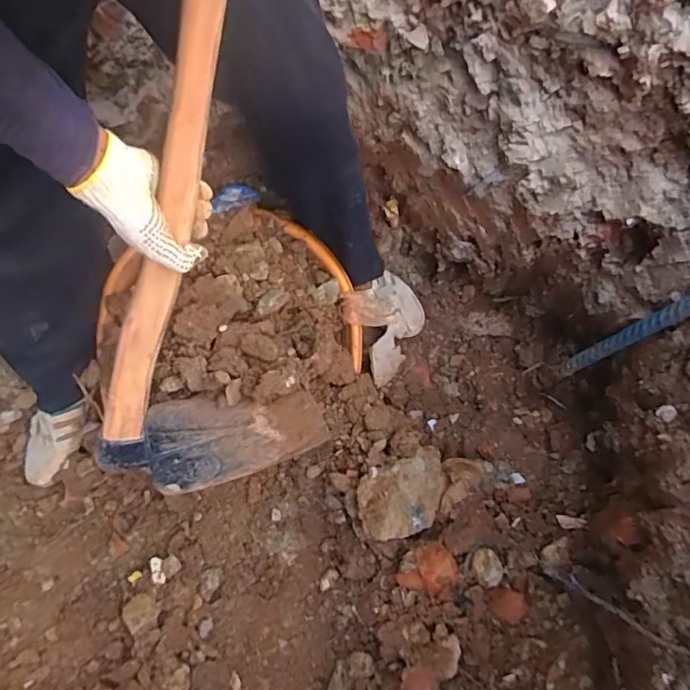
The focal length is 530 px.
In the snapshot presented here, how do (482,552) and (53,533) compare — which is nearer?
(482,552)

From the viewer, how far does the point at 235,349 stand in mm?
761

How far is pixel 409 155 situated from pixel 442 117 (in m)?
0.086

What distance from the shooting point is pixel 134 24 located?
785mm

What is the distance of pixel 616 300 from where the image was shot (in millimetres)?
774

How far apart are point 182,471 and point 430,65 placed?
619 mm

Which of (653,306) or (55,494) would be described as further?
(55,494)

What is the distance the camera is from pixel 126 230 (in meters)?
0.511

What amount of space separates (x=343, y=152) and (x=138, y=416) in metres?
0.406

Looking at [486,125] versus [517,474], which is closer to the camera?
[486,125]

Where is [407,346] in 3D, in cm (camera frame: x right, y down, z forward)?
(12.1, 0.2, 103.9)

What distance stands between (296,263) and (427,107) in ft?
1.043

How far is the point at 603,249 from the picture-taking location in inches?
29.97

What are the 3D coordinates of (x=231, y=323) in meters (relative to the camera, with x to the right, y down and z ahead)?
(-0.170, -0.032, 0.799)

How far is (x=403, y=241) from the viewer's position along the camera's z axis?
3.350 ft

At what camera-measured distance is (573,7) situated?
0.566 m

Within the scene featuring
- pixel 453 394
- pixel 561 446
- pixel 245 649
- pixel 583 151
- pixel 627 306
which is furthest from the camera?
pixel 453 394

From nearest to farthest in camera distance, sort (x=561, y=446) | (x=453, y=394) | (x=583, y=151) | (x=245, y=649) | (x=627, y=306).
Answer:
(x=583, y=151) < (x=627, y=306) < (x=245, y=649) < (x=561, y=446) < (x=453, y=394)

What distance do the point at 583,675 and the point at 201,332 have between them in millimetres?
704

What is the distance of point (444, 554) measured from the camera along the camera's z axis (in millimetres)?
779

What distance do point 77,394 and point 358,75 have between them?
2.202 ft

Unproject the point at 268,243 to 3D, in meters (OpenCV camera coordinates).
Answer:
(-0.129, -0.170, 0.891)

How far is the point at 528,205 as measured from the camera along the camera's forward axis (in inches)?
30.20
